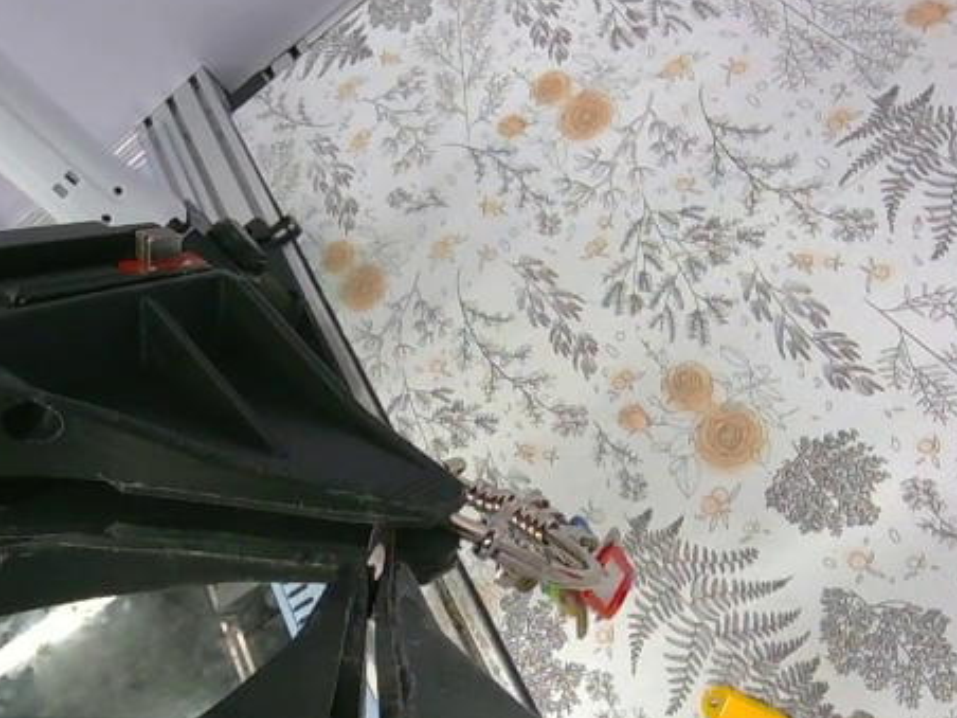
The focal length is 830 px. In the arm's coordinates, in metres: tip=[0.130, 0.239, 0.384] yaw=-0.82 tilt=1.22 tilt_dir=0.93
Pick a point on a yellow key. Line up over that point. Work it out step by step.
Yellow key: at (727, 706)
Going straight down, the gripper lands at: (678, 682)
Gap right in the picture ≈ 0.025 m
Gap up in the picture ≈ -0.014 m
Picture right, in the arm's axes = (cos(yaw), sin(yaw)) = (cos(-0.82), sin(-0.82)) = (0.682, -0.731)
Picture up, in the arm's axes = (-sin(yaw), cos(yaw)) = (0.731, 0.682)
Move = gap right × picture right + gap up × picture up = 0.025 × (0.682, -0.731) + (-0.014) × (0.731, 0.682) = (0.007, -0.028) m
Target = tip + move = (0.130, 0.239) + (0.007, -0.028) = (0.137, 0.211) m
Distance to move = √(0.007² + (-0.028)²) = 0.029 m
Lined up already (within 0.02 m)? 0.029 ≥ 0.02, so no
